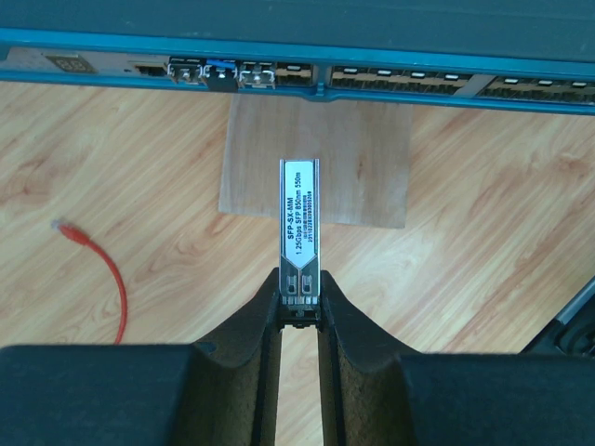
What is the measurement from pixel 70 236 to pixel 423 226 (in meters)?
0.421

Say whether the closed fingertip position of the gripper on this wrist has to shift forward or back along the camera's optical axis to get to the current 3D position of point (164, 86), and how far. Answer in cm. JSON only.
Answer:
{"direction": "forward", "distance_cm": 2.4}

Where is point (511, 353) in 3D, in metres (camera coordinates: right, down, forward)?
(0.020, 0.012, 0.034)

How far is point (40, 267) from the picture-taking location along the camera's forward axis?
1.401 feet

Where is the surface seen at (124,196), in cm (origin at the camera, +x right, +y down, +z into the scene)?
(-21.7, -3.5, 43.6)

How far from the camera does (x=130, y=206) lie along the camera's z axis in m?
0.435

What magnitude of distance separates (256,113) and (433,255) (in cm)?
27.5

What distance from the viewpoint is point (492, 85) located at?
0.154 meters

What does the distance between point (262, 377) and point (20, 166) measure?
1.682ft

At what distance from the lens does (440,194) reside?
0.446m

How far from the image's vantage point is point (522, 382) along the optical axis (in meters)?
0.032

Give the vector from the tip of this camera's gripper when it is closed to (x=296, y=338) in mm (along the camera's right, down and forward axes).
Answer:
(-8, 113, 279)

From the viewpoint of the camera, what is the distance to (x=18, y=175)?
43.5 cm

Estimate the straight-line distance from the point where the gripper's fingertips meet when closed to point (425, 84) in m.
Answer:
0.099

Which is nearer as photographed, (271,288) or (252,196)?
(271,288)

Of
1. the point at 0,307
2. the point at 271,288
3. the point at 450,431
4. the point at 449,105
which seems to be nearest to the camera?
the point at 450,431

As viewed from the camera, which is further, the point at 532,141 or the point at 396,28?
the point at 532,141

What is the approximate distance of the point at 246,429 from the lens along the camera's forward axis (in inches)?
2.41

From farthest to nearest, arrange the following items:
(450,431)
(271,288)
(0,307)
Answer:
(0,307) > (271,288) > (450,431)

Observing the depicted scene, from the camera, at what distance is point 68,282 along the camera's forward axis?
0.426 meters

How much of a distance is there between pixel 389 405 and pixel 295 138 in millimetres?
415

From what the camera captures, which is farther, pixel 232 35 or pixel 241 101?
pixel 241 101

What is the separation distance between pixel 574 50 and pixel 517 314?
0.383 meters

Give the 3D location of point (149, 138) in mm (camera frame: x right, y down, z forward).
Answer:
(-190, -107, 442)

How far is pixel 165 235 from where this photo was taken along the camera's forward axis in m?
0.434

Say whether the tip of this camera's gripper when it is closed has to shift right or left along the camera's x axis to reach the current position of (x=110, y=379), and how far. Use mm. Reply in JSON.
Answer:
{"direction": "left", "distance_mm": 16}

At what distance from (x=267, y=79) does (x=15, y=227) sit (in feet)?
1.441
